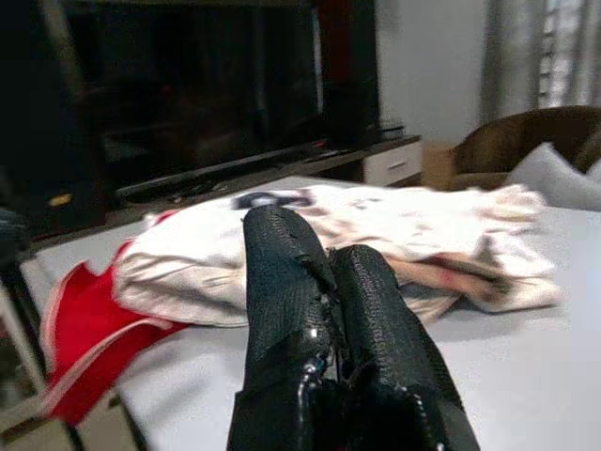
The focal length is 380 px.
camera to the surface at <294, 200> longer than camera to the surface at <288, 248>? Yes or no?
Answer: Yes
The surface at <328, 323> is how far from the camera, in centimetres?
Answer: 6.1 centimetres
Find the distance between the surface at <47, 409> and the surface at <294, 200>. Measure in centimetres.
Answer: 31.4 centimetres
